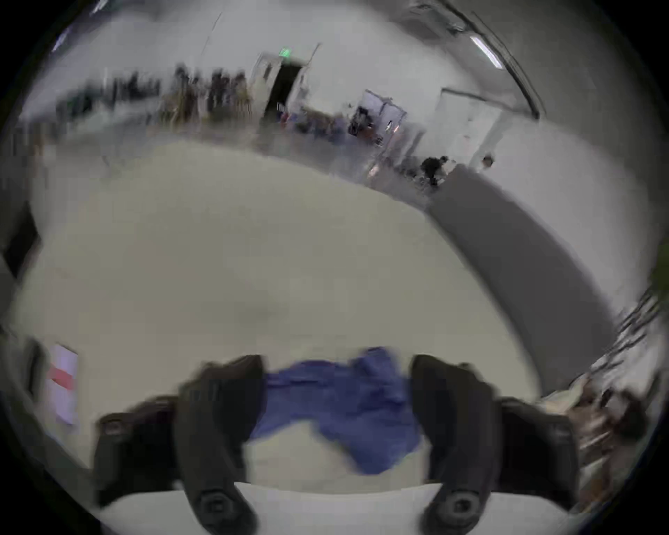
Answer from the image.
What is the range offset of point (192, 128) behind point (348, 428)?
220cm

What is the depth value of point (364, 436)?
27cm

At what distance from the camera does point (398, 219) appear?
108cm

